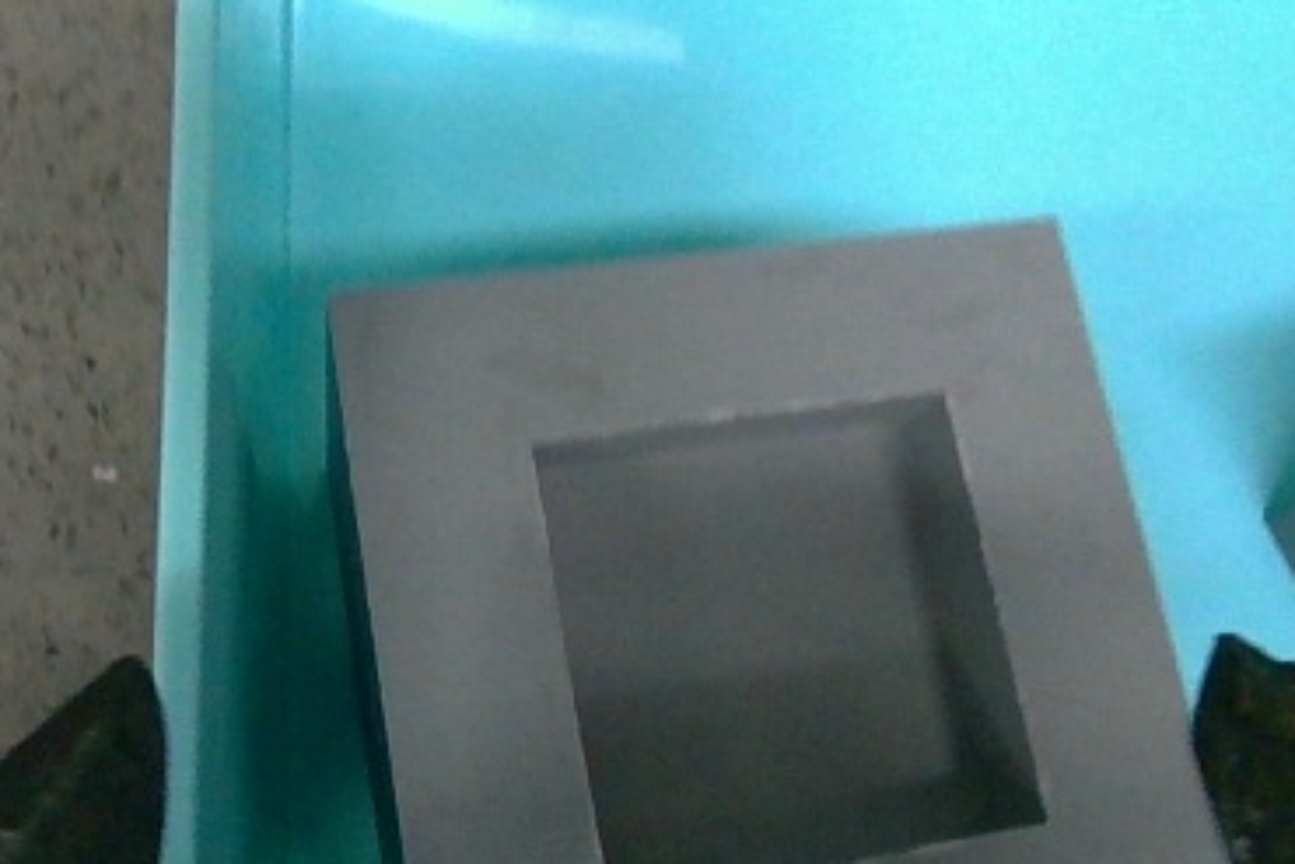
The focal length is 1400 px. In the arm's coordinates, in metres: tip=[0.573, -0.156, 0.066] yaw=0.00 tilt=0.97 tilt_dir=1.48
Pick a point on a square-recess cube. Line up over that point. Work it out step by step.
Square-recess cube: at (778, 701)
Spot straight below the gripper: (566, 810)
Offset right in the image ≈ 0.025 m
Offset up in the image ≈ 0.015 m
Image right, in the arm's axes = (cos(yaw), sin(yaw)) = (cos(0.00), sin(0.00)) = (1.000, 0.000)
Image up, in the arm's axes = (-sin(yaw), cos(yaw)) = (0.000, 1.000)
Move = offset right · image right + offset up · image up = 0.025 · (1.000, 0.000) + 0.015 · (0.000, 1.000) = (0.025, 0.015) m
Target = tip + move = (0.573, -0.156) + (0.025, 0.015) = (0.598, -0.141) m
Distance to move = √(0.025² + 0.015²) = 0.029 m
Already lined up (within 0.02 m)? 0.029 ≥ 0.02, so no
